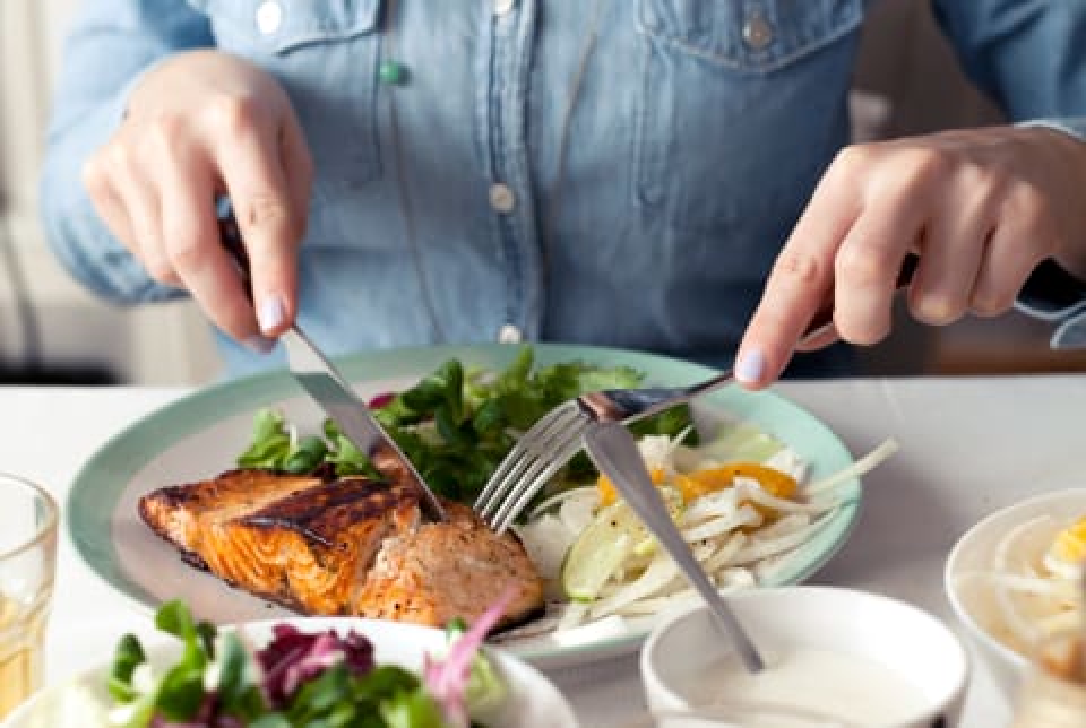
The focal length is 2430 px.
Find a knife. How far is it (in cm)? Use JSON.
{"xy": [338, 392], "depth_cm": 81.8}
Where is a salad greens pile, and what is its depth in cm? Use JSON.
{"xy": [455, 423], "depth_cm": 84.6}
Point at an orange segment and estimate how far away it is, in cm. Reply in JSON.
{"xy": [738, 471], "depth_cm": 80.9}
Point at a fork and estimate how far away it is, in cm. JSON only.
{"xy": [600, 410], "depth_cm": 77.5}
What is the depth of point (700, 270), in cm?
102.0
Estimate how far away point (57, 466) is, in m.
0.865
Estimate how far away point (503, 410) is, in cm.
85.3
